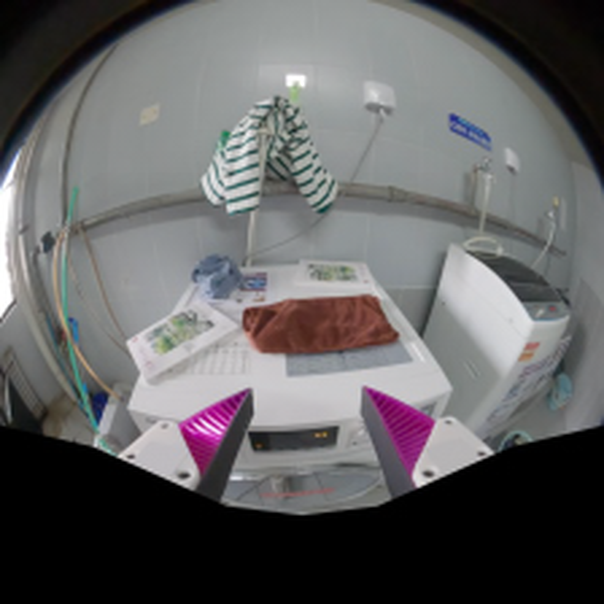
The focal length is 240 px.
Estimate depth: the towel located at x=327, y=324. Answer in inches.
19.1

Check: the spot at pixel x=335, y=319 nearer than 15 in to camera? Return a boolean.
false

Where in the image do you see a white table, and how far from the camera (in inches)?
x=324, y=395, 14.2 in

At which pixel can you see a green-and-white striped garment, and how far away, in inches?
x=273, y=155, 20.0 in

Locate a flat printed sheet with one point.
x=179, y=335

